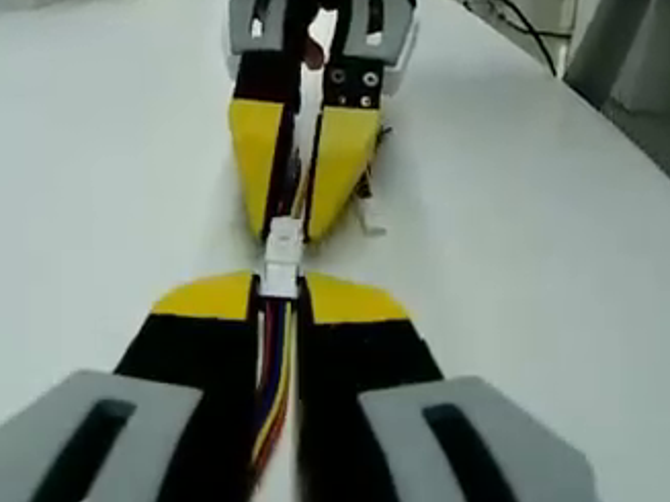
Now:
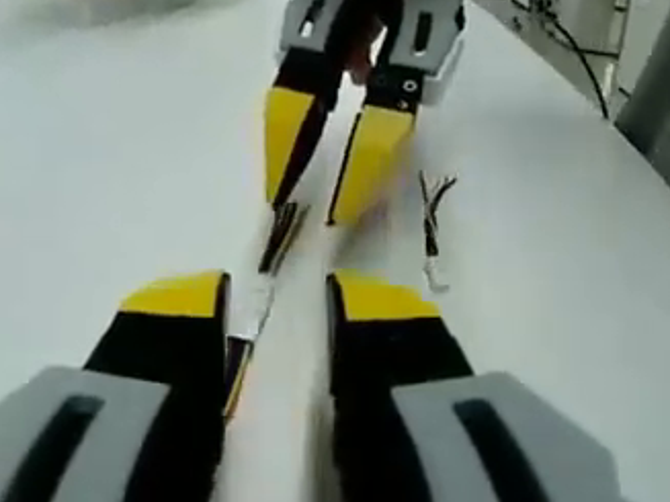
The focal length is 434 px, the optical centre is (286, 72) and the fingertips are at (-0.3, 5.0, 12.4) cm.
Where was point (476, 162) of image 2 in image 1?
[435, 142]
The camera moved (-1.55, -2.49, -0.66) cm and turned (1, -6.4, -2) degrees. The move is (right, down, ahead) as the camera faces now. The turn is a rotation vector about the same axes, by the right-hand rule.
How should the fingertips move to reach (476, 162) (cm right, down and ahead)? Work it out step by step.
Match in image 1: (435, 142)
Lens distortion: too large to triangulate
Depth ~ 26.2 cm
Right of the camera ~ 12.5 cm
Down from the camera ~ 6.0 cm
From the fingertips = (right, down, depth) - fingertips = (12.5, 6.0, 26.2) - (-0.3, 5.0, 12.4) = (12.8, 1.0, 13.8) cm
Would closing now pinch that exact spot? no
